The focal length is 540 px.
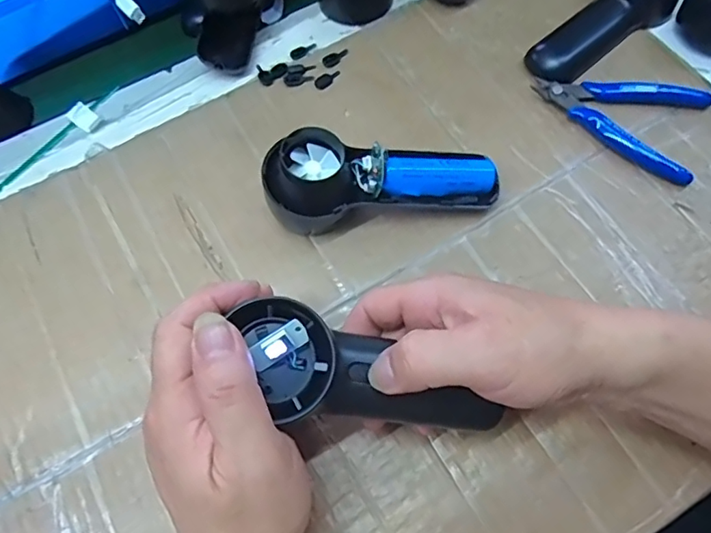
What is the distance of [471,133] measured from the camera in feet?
1.262

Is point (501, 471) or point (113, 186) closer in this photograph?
point (501, 471)

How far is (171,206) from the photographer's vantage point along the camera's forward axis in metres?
0.372

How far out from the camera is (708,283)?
331 millimetres

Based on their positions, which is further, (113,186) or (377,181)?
(113,186)

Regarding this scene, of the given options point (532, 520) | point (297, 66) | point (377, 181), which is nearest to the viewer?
point (532, 520)

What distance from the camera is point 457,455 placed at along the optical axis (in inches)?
11.83

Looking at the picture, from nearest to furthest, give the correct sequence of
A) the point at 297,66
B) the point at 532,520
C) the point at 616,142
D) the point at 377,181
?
1. the point at 532,520
2. the point at 377,181
3. the point at 616,142
4. the point at 297,66

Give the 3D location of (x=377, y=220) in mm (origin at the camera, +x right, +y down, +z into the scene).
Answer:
(15, -31, 361)

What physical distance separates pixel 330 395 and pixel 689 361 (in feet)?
0.545

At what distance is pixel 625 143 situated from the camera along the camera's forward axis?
1.190 ft

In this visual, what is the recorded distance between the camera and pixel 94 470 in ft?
1.006

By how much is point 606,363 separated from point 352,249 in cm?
17.3

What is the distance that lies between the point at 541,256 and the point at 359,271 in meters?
0.118

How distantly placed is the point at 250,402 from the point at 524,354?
0.114 m

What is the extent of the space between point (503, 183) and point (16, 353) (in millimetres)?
330

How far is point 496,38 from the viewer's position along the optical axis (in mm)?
418

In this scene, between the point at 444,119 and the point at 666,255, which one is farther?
the point at 444,119

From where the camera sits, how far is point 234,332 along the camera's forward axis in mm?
220

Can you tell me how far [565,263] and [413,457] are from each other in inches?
6.13

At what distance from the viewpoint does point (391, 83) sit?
40.8cm

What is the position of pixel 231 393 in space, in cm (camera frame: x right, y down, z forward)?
(-4.8, 4.9, 20.8)

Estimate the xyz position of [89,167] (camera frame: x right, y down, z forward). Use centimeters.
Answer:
(-19.0, -7.1, 38.8)
